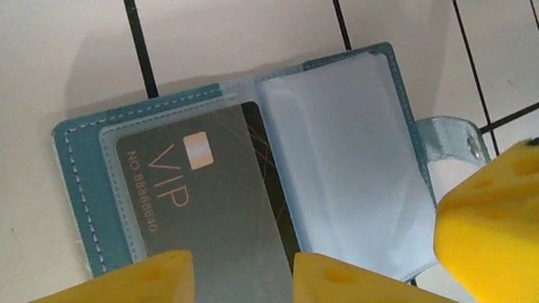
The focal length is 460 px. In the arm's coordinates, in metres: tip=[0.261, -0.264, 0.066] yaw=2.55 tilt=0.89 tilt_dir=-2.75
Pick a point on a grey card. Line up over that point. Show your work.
Grey card: at (194, 174)
Spot straight below the gripper: (142, 258)
Error right in the image ≈ 0.016 m
Error up in the image ≈ 0.025 m
Image right, in the arm's axes = (cos(yaw), sin(yaw)) = (cos(2.55), sin(2.55)) = (-0.830, 0.558)
Image up, in the arm's axes = (-sin(yaw), cos(yaw)) = (-0.558, -0.830)
Move = error right * image right + error up * image up = 0.016 * (-0.830, 0.558) + 0.025 * (-0.558, -0.830) = (-0.027, -0.012) m
New position = tip + move = (0.261, -0.264) + (-0.027, -0.012) = (0.234, -0.276) m
Length of the move = sqrt((-0.027)^2 + (-0.012)^2) = 0.030 m
Lined up already (within 0.02 m)? 0.030 >= 0.02, so no
